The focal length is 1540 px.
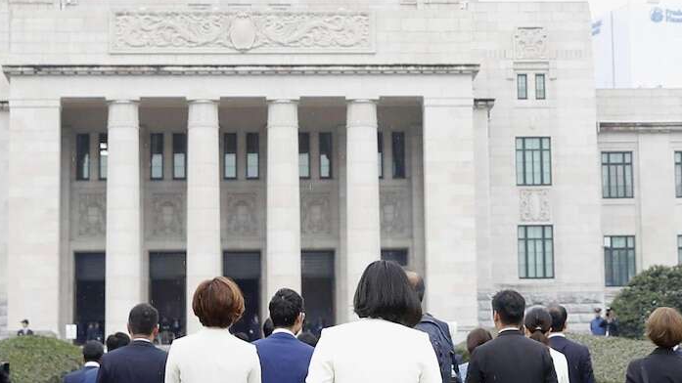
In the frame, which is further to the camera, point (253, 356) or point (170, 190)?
point (170, 190)

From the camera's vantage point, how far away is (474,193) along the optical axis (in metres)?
46.3

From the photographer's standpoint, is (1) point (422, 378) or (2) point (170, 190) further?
(2) point (170, 190)

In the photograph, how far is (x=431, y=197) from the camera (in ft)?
152

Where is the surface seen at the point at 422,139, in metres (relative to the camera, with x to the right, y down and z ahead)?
(2.60, -1.67, 49.51)

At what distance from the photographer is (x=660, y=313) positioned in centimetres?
1086

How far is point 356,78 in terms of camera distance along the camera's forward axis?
45760 mm

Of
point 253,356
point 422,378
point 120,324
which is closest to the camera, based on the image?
point 422,378

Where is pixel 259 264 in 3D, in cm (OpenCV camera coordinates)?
(-260, 234, 4966)

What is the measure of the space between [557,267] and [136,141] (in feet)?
47.0

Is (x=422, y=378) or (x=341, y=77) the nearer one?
(x=422, y=378)

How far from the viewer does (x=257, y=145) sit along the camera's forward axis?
50.8 metres

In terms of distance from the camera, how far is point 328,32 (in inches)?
1807

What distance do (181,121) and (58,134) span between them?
16.7 feet

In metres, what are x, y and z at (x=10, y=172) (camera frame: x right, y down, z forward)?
(-9.71, -0.54, 46.04)

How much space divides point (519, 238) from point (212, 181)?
10.6 metres

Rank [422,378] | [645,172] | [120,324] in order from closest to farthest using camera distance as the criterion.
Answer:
[422,378]
[120,324]
[645,172]

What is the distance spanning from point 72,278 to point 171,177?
182 inches

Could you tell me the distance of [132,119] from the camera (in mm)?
45695

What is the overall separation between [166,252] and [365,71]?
9.32 m

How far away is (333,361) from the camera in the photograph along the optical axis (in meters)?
7.28

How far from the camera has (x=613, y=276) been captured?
53.2 m

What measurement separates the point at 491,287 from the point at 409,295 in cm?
4249
